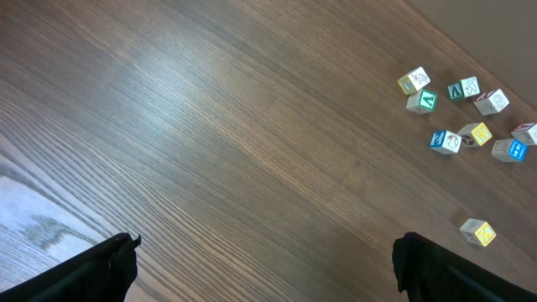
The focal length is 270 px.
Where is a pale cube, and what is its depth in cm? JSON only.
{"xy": [476, 230], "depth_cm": 44.2}
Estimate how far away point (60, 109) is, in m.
0.387
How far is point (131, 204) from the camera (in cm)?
39.2
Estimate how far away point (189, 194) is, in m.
0.405
